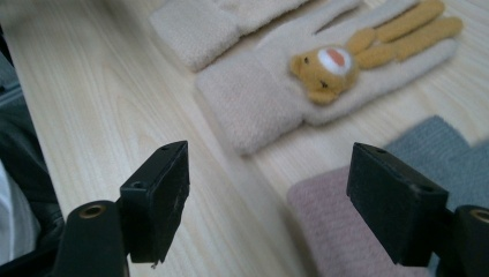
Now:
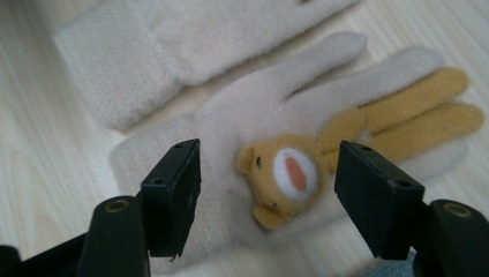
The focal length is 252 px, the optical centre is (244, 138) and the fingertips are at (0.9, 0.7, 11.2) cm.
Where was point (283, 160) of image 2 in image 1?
[325, 51]
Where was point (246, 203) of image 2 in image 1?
[300, 96]
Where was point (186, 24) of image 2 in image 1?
out of view
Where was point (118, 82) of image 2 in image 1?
[196, 34]
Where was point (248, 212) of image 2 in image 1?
[304, 101]
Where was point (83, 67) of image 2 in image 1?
[170, 30]
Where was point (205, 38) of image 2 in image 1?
[254, 1]
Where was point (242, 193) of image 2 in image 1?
[296, 89]
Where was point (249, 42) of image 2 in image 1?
[284, 0]
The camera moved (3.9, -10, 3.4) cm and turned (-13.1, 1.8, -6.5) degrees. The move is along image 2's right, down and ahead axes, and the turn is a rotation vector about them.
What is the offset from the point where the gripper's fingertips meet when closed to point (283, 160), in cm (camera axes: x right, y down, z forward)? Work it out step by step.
In image 1: (325, 51)
Lens distortion: small
Without the rotation = (325, 51) rotated by (13.1, -1.8, 6.5) degrees = (338, -8)
Shift in y = -8 − 160 = -168 px
Pixels from centre = -8 − 138 = -146 px
Depth = (focal length × move down − pixels from centre × move ahead) ÷ shift = (252 × (-10) − (-146) × 3.4) ÷ (-168) = (-2520 − (-496.4)) ÷ (-168) = -2023.6 ÷ (-168) = 12.0 cm
Right of the camera = (x − centre x) × depth ÷ focal length = (283 − 244) × 12.0 ÷ 252 = 1.9 cm
Down from the camera = (y − centre y) × depth ÷ focal length = (160 − 138) × 12.0 ÷ 252 = 1.0 cm
Offset = (right, down, depth) − fingertips = (1.9, 1.0, 12.0) − (0.9, 0.7, 11.2) = (1.0, 0.3, 0.8) cm
Between the fingers? maybe
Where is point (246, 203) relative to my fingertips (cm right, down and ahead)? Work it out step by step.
In image 1: (300, 96)
Lens distortion: small
Without the rotation = (300, 96) rotated by (13.1, -1.8, 6.5) degrees = (303, 41)
Shift in y = 41 − 203 = -162 px
Pixels from centre = 41 − 138 = -97 px
Depth = (focal length × move down − pixels from centre × move ahead) ÷ shift = (252 × (-10) − (-97) × 3.4) ÷ (-162) = (-2520 − (-329.8)) ÷ (-162) = -2190.2 ÷ (-162) = 13.5 cm
Right of the camera = (x − centre x) × depth ÷ focal length = (246 − 244) × 13.5 ÷ 252 = 0.1 cm
Down from the camera = (y − centre y) × depth ÷ focal length = (203 − 138) × 13.5 ÷ 252 = 3.5 cm
Offset = (right, down, depth) − fingertips = (0.1, 3.5, 13.5) − (0.9, 0.7, 11.2) = (-0.8, 2.8, 2.3) cm
Between the fingers? no
